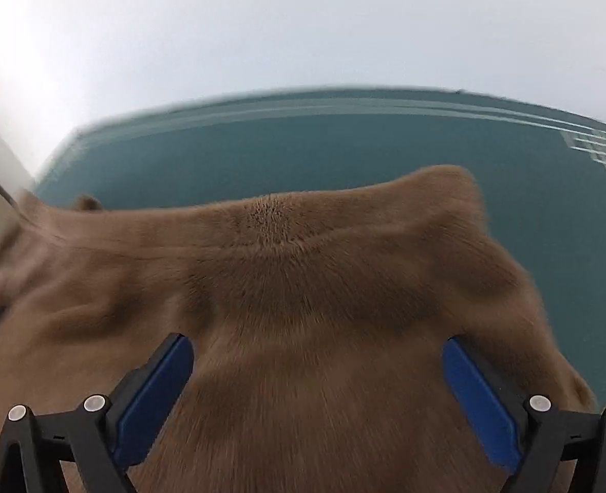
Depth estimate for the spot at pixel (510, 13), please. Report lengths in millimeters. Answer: 193 mm
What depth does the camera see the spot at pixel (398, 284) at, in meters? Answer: 0.138 m
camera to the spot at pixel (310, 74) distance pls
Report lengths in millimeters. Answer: 324 mm
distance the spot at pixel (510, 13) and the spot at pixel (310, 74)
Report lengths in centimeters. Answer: 23.5 cm
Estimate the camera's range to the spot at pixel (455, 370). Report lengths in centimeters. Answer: 9.3 cm
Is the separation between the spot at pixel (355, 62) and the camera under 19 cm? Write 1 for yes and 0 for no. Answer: 0
